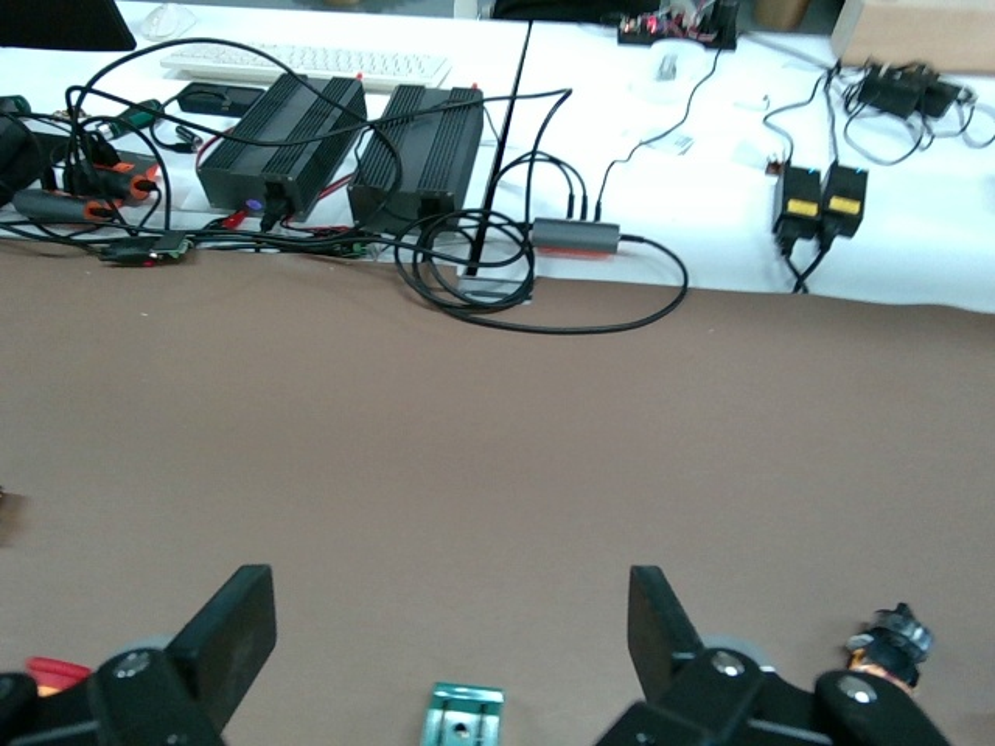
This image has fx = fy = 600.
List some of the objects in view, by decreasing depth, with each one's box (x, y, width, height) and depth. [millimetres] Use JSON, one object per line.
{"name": "white keyboard", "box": [160, 44, 291, 48], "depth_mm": 920}
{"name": "black power supply box", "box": [920, 79, 53, 39], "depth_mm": 845}
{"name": "black power supply box", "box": [197, 75, 170, 146], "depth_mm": 722}
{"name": "black power supply box", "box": [822, 163, 46, 75], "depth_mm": 705}
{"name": "black power supply box", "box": [774, 166, 48, 87], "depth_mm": 694}
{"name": "black power supply box", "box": [348, 85, 136, 148], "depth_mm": 680}
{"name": "teal metal bracket", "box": [421, 682, 83, 64], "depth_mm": 337}

